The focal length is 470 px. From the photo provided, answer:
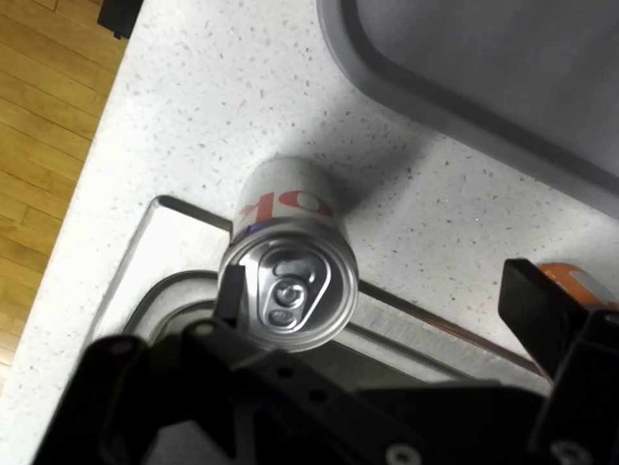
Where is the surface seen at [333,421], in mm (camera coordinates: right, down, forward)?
(4, 31, 77)

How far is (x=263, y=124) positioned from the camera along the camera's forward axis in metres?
0.259

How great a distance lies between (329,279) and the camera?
18.5 cm

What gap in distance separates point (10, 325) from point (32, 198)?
418 mm

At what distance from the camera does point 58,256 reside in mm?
286

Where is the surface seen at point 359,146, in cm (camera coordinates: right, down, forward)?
(2.8, -4.8, 26.6)

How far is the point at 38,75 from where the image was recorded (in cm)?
105.3

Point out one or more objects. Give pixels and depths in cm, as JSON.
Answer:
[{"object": "upright silver can", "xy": [291, 258], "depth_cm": 18.2}, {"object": "orange can", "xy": [572, 279], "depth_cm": 28.3}]

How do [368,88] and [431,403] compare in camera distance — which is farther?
[368,88]

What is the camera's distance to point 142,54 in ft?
0.793

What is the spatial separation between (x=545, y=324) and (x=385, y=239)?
0.518ft

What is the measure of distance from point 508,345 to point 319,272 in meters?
0.201

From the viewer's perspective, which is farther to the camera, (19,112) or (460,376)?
(19,112)

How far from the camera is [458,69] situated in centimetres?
24.9

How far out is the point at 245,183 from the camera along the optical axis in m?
0.261

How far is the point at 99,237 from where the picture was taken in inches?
11.10

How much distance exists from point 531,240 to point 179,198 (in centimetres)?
21.4

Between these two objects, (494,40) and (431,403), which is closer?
(431,403)
